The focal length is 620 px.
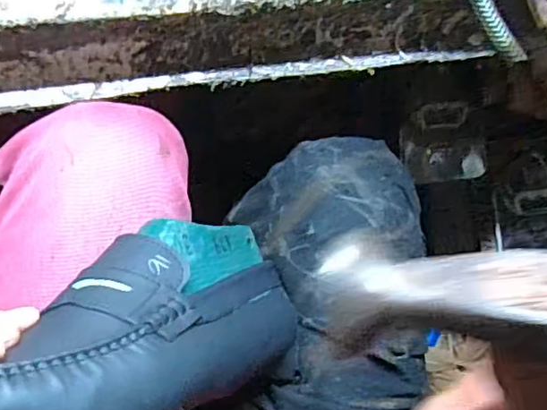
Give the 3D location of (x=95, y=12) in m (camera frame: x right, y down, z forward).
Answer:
(-0.103, -0.111, 0.349)

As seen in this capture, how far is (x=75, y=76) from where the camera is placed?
39.4 cm

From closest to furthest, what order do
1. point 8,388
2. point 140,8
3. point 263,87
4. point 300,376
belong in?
point 8,388 < point 140,8 < point 300,376 < point 263,87

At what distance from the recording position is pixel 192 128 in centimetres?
91.6

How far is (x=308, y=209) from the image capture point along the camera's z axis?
44.8cm

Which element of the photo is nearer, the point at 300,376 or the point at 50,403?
the point at 50,403

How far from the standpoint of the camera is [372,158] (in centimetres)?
46.7

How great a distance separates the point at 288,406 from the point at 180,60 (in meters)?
0.243

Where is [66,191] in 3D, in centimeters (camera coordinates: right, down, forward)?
(-12.5, -0.8, 36.4)

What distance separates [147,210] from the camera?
0.386m

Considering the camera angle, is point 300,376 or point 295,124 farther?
point 295,124

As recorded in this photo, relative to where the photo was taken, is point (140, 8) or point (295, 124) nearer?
point (140, 8)

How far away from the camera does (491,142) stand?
0.773m

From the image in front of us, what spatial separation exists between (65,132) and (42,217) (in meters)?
0.055

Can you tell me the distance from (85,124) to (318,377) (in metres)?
0.224

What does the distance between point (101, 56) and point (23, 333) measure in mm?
187

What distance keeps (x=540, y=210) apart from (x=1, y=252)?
25.39 inches

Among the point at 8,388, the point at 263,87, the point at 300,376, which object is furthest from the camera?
the point at 263,87

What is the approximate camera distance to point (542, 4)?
0.379 m

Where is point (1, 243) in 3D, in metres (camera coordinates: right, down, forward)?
(-0.167, 0.024, 0.370)

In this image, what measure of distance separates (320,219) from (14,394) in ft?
0.841

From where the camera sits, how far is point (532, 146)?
2.554 ft

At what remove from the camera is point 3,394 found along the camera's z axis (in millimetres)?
233
